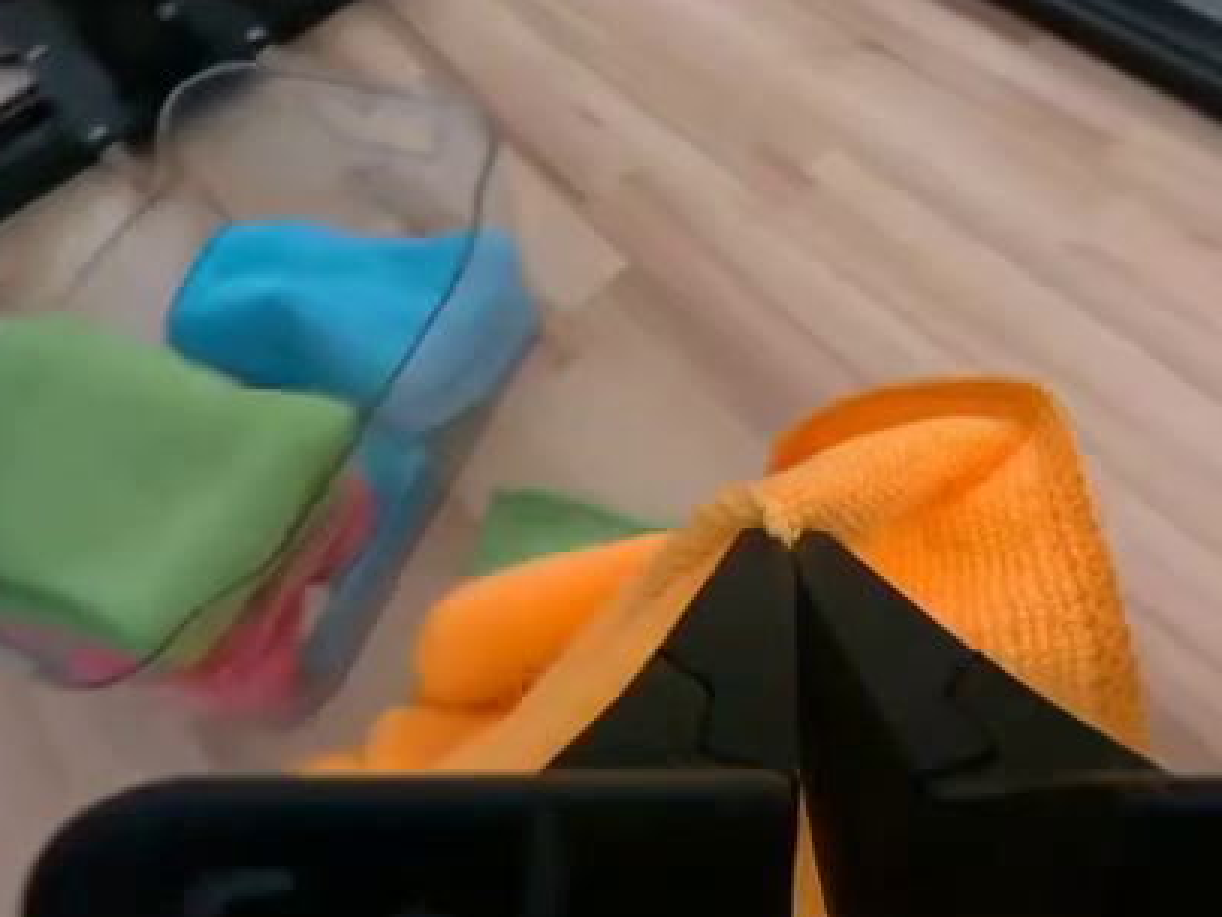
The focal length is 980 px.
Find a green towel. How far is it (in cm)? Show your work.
Pixel: (107, 481)
Endpoints: (64, 628), (154, 346)
Span in the image = √((154 − 64)² + (628 − 346)²) = 296 px
Actual span ≈ 10.2 cm
Distance from the camera = focal length × actual span / span in the image = 980 × 10.2 / 296 = 33.8 cm
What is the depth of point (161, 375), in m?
0.35
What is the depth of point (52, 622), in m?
0.32
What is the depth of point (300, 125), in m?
0.57
